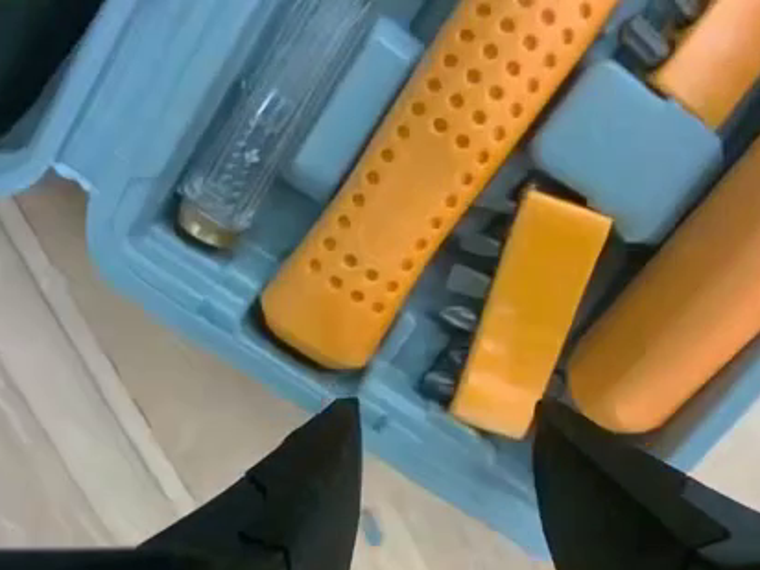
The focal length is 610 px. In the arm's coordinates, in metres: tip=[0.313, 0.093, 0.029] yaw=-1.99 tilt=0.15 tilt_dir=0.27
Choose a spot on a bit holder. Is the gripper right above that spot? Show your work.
Bit holder: pixel (521, 303)
Where the gripper would land: (468, 410)
Gap right in the picture ≈ 0.010 m
Gap up in the picture ≈ 0.022 m
Picture right, in the arm's axes = (cos(yaw), sin(yaw)) = (cos(-1.99), sin(-1.99)) = (-0.407, -0.913)
Picture up, in the arm's axes = (-sin(yaw), cos(yaw)) = (0.913, -0.407)
Move = gap right · picture right + gap up · picture up = 0.010 · (-0.407, -0.913) + 0.022 · (0.913, -0.407) = (0.016, -0.018) m
Target = tip + move = (0.313, 0.093) + (0.016, -0.018) = (0.329, 0.075) m
Length of the move = √(0.016² + (-0.018)²) = 0.024 m
Lined up (within 0.02 m)? 0.024 ≥ 0.02, so no
